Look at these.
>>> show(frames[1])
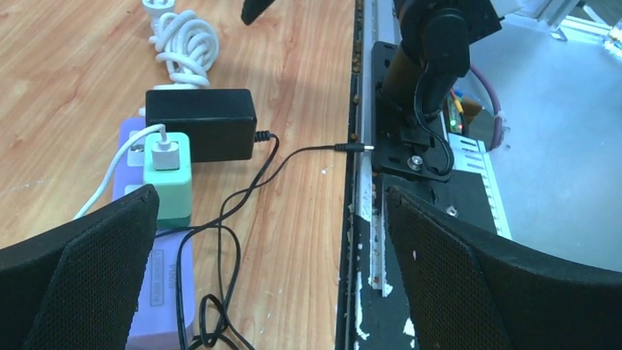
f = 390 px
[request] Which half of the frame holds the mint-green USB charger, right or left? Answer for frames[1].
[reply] left
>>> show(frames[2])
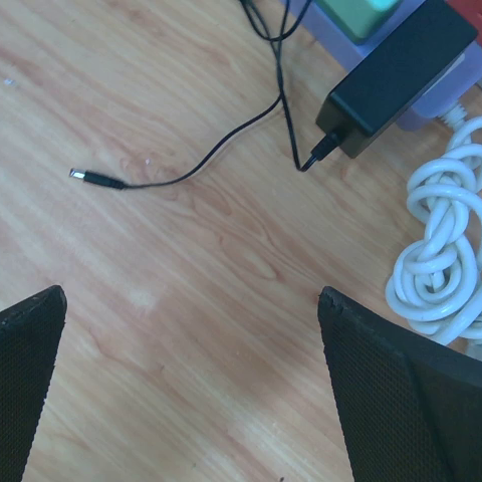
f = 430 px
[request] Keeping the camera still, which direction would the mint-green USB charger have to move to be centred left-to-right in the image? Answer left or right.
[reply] left
